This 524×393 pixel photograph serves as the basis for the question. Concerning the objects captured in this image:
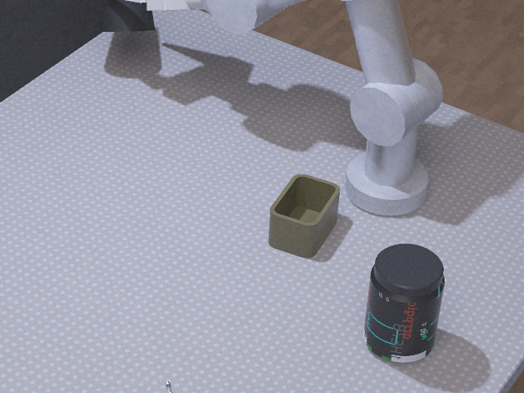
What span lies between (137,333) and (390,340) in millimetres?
301

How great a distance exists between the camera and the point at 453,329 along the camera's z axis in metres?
1.69

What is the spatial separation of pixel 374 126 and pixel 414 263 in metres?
0.25

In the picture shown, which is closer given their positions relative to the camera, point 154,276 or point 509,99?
point 154,276

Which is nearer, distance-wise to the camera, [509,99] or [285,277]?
[285,277]

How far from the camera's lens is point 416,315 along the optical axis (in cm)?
158.3

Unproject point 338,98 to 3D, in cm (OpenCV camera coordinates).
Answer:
(11.4, -14.6, 206.2)

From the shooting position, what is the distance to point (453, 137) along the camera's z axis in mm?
1996

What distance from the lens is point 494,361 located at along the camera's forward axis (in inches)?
64.76

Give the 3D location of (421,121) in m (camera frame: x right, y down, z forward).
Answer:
(0.206, -0.097, 1.788)

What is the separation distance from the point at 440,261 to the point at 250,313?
0.25m

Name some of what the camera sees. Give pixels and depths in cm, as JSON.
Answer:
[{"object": "jar", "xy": [404, 303], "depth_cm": 157.0}]

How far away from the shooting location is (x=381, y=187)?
1.84m

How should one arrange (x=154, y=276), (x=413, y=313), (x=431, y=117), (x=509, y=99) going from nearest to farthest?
(x=413, y=313) → (x=154, y=276) → (x=431, y=117) → (x=509, y=99)

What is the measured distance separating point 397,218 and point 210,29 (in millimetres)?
529

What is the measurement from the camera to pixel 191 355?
163.2 centimetres

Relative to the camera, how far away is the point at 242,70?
6.922ft

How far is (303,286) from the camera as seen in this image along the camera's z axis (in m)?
1.73
